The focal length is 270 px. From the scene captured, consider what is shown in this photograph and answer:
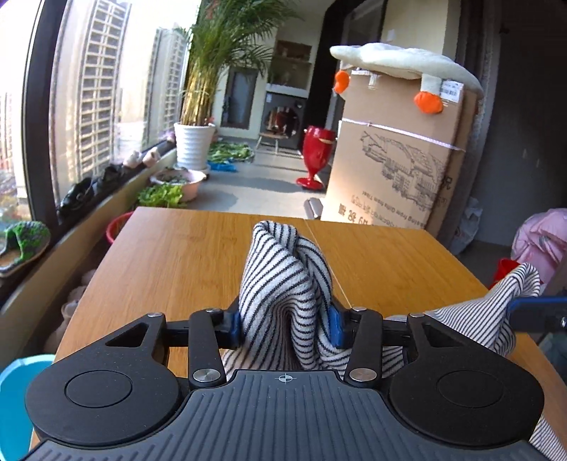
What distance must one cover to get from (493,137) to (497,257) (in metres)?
0.984

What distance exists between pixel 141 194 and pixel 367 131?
116.2 centimetres

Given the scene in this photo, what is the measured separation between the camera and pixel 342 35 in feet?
10.453

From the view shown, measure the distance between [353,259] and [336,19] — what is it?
14.314 feet

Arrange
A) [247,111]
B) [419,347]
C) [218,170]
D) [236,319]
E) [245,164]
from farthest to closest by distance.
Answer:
[247,111] → [245,164] → [218,170] → [236,319] → [419,347]

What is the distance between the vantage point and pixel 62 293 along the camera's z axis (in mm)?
658

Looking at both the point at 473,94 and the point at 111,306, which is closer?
the point at 111,306

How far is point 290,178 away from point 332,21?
9.461 feet

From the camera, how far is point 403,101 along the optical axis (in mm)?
728

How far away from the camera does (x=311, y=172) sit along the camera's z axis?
7.466ft

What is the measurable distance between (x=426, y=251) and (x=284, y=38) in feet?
13.434

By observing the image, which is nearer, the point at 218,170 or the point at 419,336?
the point at 419,336

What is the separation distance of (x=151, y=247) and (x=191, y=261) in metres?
0.057

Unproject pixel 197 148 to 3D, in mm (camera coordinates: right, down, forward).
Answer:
(-653, -648, 1868)

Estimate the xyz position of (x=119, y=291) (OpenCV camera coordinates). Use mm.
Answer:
(-160, 56, 218)

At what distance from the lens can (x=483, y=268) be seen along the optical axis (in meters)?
1.483

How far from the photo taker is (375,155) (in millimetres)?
890

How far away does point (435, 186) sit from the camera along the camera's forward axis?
2.314 ft

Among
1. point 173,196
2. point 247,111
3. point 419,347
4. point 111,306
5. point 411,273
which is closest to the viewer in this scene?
point 419,347

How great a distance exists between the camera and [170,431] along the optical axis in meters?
0.038

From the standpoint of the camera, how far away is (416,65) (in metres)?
0.588

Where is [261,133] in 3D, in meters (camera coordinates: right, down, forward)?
(-0.331, -1.487, 3.739)
